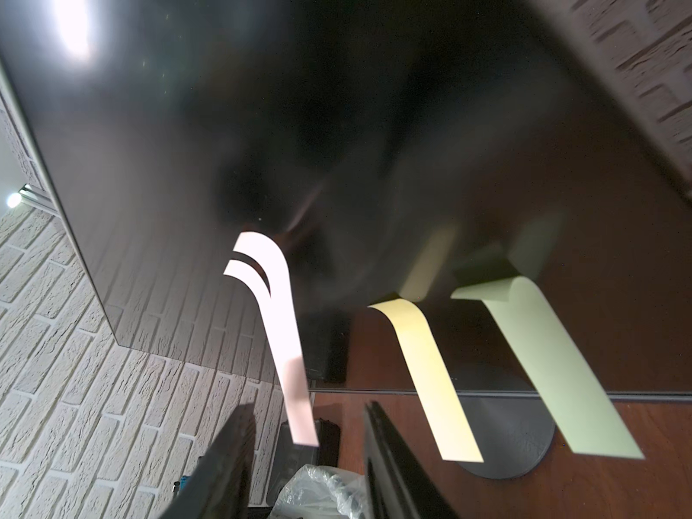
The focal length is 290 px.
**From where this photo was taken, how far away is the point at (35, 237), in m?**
0.670

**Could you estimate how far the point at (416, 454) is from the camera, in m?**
0.542

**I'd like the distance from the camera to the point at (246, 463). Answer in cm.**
7.1

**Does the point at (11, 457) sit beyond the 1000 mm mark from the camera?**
no

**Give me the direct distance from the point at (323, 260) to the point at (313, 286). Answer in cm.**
2.6

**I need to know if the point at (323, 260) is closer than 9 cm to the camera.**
no

